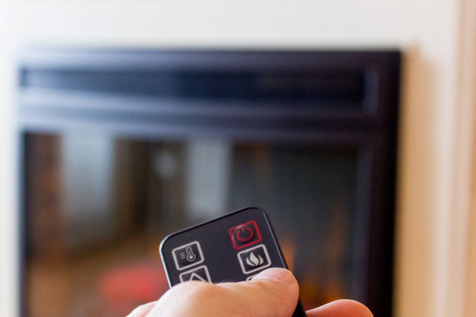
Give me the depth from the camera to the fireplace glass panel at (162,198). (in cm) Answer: The fireplace glass panel at (162,198) sits about 176.0 centimetres away.
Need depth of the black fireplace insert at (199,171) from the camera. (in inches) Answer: The black fireplace insert at (199,171) sits about 67.3 inches away.
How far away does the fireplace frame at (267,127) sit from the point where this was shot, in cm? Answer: Roughly 156.4 centimetres.
